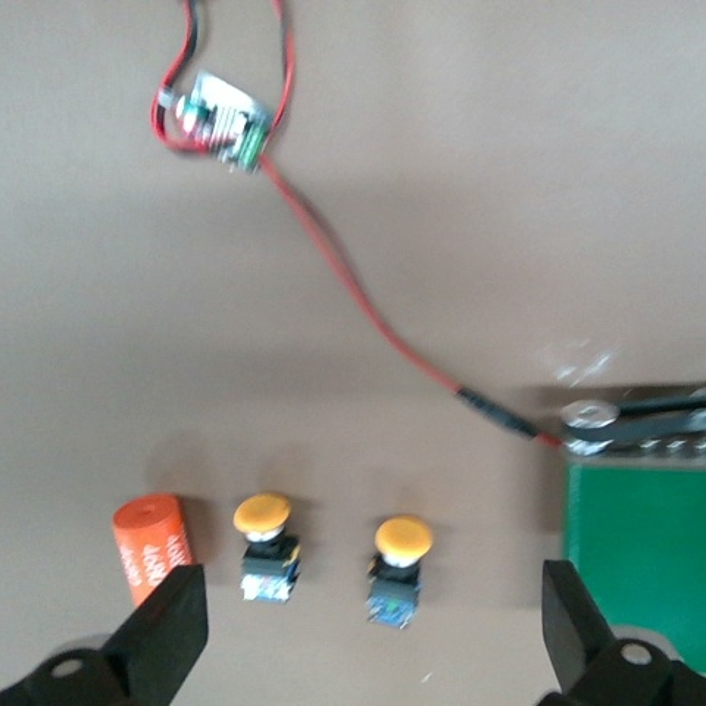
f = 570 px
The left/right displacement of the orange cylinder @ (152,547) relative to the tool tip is 0.180 m to the left.
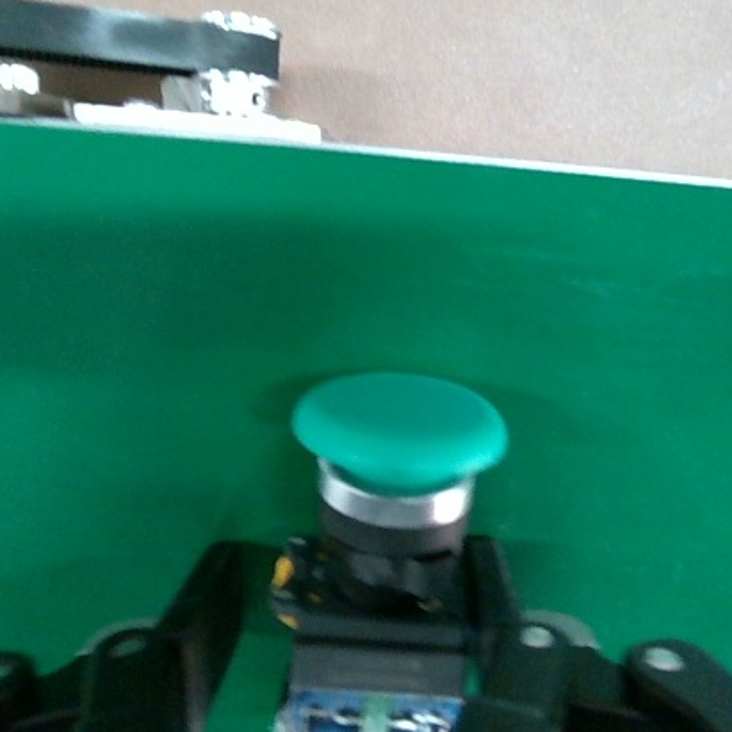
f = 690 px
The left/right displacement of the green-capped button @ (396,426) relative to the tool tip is 0.010 m to the right.
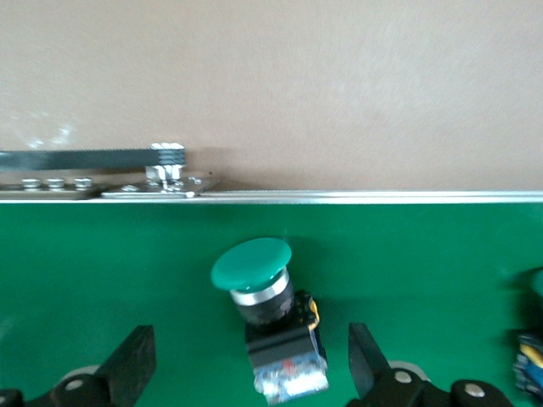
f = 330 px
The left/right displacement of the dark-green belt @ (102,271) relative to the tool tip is 0.083 m to the left.
